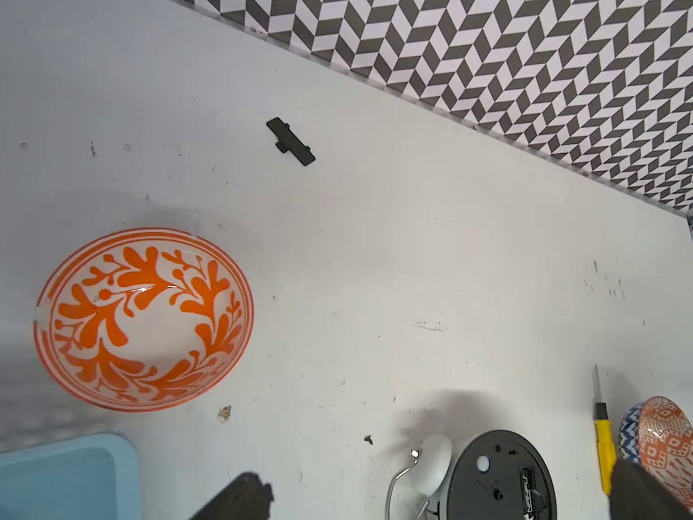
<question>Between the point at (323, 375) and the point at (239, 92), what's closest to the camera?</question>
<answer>The point at (323, 375) is closer to the camera.</answer>
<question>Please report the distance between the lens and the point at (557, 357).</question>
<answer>About 45cm.</answer>
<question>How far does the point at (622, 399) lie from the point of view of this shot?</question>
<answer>Roughly 47cm.</answer>
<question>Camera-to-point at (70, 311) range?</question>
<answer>28cm, roughly.</answer>
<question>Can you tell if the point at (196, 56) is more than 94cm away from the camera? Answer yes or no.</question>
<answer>no</answer>
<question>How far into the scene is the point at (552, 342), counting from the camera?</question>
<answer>Estimated at 46cm.</answer>
